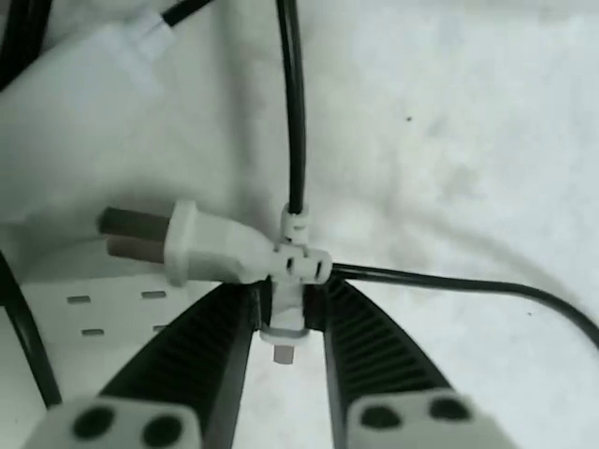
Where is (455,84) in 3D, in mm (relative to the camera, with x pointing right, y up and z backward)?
(38, 36, -108)

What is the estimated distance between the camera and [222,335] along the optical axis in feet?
0.328

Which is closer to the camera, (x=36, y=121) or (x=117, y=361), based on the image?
(x=36, y=121)

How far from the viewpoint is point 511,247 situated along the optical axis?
128 mm

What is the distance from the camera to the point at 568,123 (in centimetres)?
11.2

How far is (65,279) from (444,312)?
0.384ft

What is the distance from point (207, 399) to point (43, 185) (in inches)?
2.33

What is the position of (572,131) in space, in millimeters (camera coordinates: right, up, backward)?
(70, 25, -112)

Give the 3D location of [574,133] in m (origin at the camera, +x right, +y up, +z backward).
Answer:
(0.071, 0.024, -0.113)

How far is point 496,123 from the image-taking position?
112mm

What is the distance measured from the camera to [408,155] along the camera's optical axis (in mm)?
117

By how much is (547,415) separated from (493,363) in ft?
0.115

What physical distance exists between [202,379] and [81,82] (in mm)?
65

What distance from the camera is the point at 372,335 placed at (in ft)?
0.334

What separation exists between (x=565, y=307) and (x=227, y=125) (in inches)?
4.64

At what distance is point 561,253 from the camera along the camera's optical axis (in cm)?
12.8

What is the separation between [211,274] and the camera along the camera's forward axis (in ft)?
0.349

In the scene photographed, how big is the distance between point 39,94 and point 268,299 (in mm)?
73

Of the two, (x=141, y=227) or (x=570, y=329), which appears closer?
(x=141, y=227)

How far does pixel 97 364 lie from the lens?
153 millimetres

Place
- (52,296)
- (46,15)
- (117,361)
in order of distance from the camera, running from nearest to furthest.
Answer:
(46,15), (52,296), (117,361)

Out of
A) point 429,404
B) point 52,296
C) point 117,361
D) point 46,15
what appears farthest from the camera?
point 117,361

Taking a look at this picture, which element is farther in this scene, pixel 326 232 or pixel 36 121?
pixel 326 232
